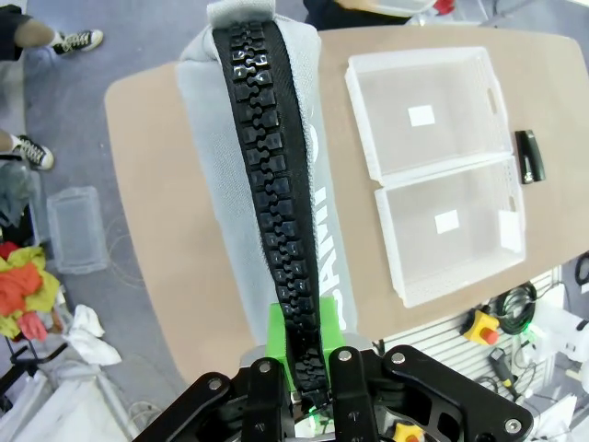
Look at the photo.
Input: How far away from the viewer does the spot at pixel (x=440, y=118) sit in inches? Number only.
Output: 24.5
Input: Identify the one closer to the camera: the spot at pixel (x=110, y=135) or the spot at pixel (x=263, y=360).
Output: spot at pixel (x=263, y=360)
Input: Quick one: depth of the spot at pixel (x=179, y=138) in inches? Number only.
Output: 21.1
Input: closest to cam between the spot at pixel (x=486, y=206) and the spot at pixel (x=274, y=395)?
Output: spot at pixel (x=274, y=395)
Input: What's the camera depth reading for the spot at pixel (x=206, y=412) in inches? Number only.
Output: 3.9
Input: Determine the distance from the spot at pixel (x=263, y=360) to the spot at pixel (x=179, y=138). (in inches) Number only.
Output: 19.5
